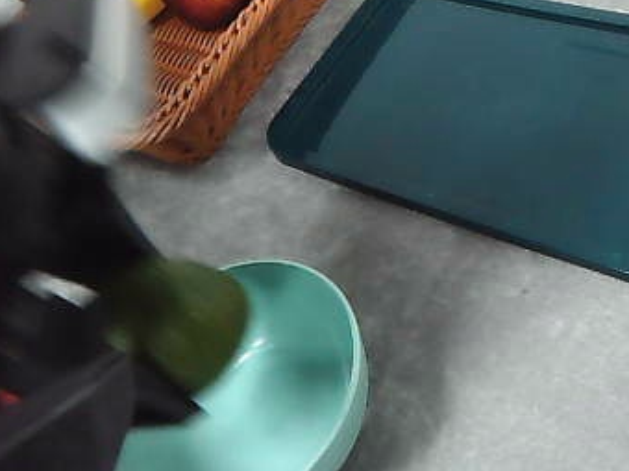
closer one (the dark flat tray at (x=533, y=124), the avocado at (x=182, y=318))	the avocado
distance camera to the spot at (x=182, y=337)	12 inches
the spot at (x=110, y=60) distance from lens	10 inches
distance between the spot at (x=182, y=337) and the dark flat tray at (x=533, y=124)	9 inches
